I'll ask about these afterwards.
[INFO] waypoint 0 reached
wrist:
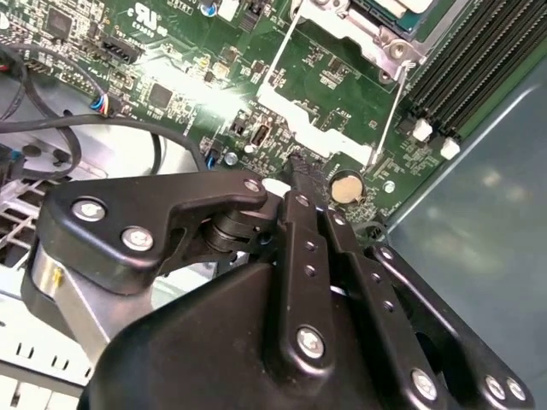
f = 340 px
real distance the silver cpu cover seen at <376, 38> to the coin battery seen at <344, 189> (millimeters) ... 86
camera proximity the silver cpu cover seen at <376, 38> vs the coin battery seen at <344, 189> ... silver cpu cover
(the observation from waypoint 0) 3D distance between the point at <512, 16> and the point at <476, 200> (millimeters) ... 90
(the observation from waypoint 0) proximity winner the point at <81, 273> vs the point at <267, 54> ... point at <81, 273>
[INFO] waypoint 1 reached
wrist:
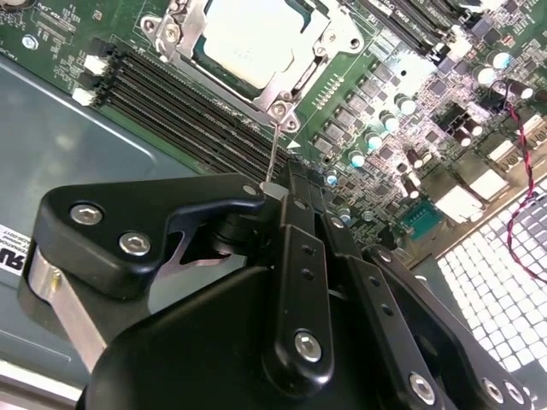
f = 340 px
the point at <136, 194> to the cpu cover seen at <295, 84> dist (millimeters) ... 127
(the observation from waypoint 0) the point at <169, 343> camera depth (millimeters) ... 57
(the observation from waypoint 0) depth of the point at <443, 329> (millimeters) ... 97
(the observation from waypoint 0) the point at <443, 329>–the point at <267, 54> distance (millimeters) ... 148
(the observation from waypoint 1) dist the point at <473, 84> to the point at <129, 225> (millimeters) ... 194
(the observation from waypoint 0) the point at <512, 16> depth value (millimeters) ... 161
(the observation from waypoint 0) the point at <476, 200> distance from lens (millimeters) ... 179
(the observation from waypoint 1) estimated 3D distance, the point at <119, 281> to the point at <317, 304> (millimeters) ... 41
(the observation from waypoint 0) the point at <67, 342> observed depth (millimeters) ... 178
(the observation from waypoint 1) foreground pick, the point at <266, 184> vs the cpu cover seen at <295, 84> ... point at <266, 184>
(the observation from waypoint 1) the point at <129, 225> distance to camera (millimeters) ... 76
